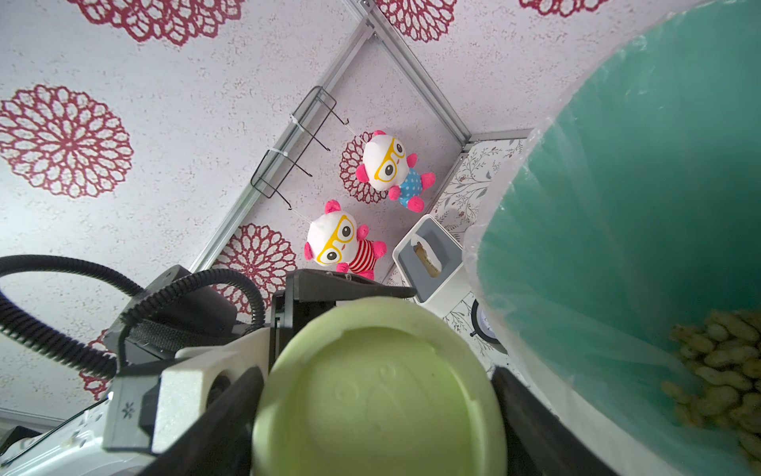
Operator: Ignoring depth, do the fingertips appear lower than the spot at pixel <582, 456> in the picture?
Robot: No.
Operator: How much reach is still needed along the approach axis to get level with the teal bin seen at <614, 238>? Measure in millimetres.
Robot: 127 millimetres.
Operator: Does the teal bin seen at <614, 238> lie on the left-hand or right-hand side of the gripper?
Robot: Right.
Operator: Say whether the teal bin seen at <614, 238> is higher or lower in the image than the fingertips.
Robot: Higher.
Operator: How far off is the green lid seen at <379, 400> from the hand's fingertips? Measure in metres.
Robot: 0.016 metres.
